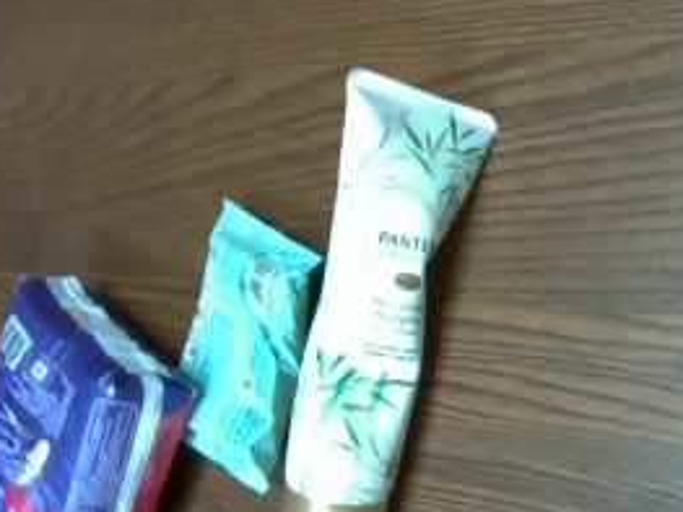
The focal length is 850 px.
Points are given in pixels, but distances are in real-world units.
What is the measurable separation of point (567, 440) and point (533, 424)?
0.057 feet

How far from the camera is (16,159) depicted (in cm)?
61.9

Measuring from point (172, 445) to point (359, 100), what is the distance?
8.24 inches

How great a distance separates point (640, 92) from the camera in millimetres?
359

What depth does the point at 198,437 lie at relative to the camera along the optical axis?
45.6 centimetres

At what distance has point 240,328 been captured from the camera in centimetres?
44.0

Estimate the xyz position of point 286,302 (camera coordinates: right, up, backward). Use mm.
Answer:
(-24, -23, -417)

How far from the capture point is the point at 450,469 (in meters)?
0.387

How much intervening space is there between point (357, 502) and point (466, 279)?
0.114 m

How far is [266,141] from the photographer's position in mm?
486

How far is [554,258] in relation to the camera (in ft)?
1.219

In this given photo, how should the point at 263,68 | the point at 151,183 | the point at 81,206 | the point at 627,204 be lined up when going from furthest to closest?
1. the point at 81,206
2. the point at 151,183
3. the point at 263,68
4. the point at 627,204

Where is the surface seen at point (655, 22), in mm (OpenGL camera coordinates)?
(138, 103, -359)

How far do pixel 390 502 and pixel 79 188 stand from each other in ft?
0.982

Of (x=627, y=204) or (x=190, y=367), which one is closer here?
(x=627, y=204)

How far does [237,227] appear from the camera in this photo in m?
0.453

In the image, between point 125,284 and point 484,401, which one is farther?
point 125,284

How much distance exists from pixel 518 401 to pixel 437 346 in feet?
0.164

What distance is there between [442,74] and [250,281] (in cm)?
14.0

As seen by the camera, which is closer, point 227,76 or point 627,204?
point 627,204

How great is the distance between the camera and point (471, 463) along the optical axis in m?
0.381

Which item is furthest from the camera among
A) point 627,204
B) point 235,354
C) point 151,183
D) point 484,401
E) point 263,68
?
point 151,183

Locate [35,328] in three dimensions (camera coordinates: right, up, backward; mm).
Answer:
(-156, -39, -472)
